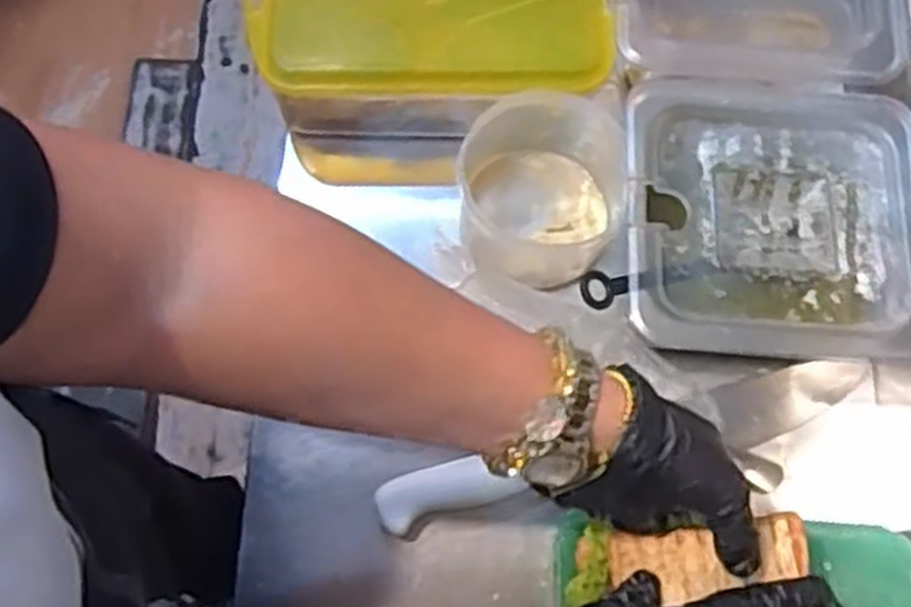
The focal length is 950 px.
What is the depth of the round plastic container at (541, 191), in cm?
60.5
